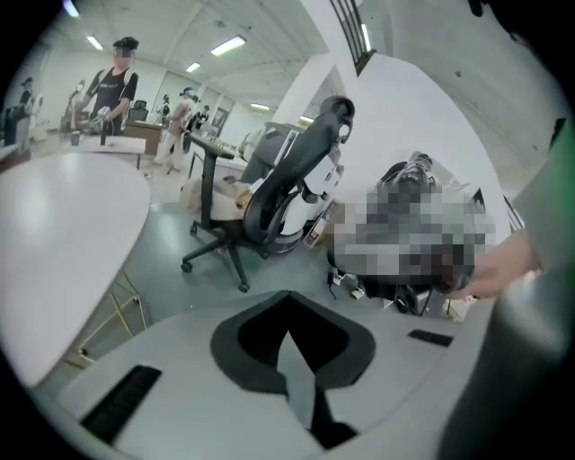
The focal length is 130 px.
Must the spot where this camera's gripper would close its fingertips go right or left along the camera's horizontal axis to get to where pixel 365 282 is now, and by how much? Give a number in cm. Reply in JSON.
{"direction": "right", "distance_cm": 8.0}

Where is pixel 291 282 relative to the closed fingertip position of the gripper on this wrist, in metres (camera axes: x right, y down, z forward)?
(0.030, 0.419, 0.992)

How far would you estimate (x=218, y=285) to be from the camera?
2.524 ft

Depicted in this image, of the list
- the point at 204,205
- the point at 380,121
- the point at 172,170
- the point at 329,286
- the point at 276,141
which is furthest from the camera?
the point at 172,170

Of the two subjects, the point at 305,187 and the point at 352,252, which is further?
the point at 305,187

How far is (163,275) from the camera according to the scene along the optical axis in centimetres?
61.1

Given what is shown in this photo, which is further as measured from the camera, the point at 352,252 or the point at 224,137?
the point at 224,137

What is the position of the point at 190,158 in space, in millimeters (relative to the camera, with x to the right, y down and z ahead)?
(-2415, -1709, 2748)

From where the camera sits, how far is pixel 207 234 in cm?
106.7

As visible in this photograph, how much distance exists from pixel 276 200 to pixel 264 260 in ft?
2.21

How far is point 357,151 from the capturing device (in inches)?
69.63

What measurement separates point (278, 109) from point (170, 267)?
2.03 meters

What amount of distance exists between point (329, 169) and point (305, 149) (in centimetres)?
71.3

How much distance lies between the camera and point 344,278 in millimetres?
1527

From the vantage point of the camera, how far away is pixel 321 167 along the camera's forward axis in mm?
974

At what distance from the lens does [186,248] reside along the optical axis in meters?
0.84

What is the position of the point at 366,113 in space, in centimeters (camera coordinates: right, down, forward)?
(125.4, -180.4, 159.7)

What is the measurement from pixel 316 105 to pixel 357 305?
4692mm

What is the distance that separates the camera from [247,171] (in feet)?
3.77

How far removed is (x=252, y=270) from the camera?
1.01 metres

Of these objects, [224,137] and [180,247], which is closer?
[180,247]

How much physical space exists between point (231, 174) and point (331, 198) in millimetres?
1467

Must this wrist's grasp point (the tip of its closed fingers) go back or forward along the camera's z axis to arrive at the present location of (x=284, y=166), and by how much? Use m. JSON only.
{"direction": "forward", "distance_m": 0.360}

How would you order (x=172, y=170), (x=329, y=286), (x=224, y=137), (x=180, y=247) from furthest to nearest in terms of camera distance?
(x=224, y=137)
(x=172, y=170)
(x=329, y=286)
(x=180, y=247)

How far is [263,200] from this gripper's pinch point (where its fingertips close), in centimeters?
50.0

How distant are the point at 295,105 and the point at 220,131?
4871 millimetres

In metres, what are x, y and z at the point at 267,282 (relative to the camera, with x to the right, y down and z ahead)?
(-0.150, 0.423, 0.982)
